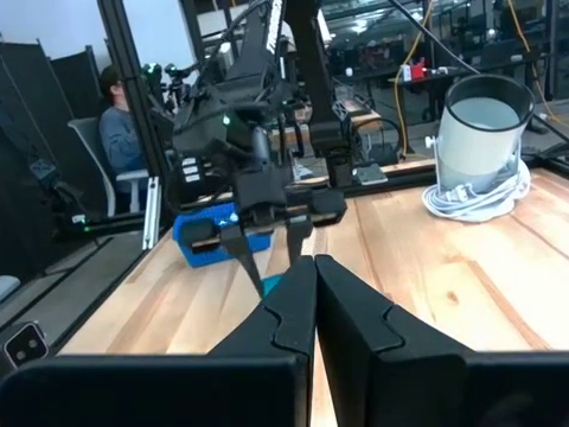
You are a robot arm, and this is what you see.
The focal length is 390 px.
Prompt: From the image, estimate how long the white lamp near 483,172 really is. In inches, please. No need to be exact.
Response: 8

Prompt: Please report the distance between the lens and the white lamp near 483,172. In inches, please. No need to be exact.
Response: 22

